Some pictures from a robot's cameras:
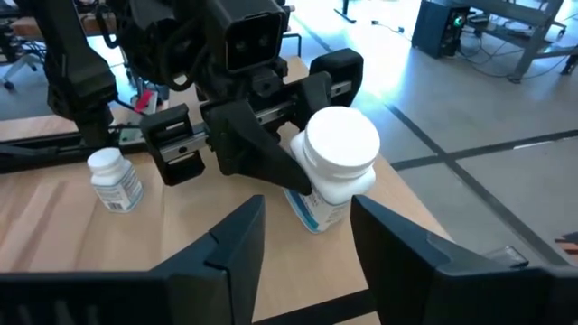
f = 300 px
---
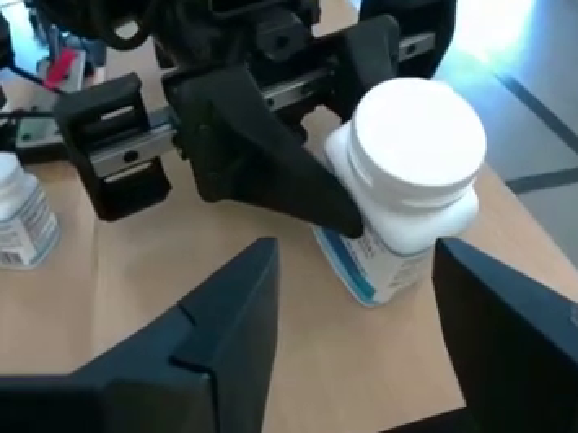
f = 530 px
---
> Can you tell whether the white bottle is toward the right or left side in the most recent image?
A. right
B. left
B.
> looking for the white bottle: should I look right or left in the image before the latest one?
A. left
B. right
A.
